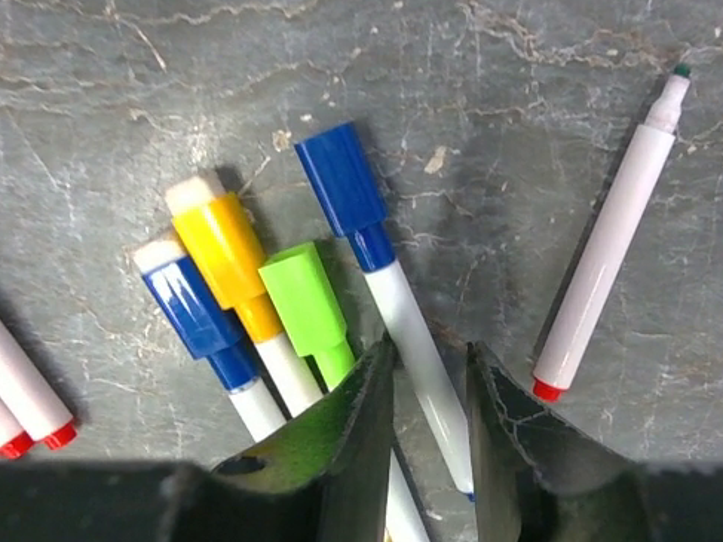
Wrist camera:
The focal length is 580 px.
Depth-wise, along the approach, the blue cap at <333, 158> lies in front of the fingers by 0.8 inches.
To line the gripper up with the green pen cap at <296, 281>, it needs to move 1.2 inches left.
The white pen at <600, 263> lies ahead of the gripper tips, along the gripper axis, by 0.5 inches.
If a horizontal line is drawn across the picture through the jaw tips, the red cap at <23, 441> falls below it.
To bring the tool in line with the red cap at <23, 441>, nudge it left.
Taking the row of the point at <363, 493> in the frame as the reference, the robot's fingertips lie above it.
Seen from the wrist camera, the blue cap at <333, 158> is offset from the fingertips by 0.8 inches left.
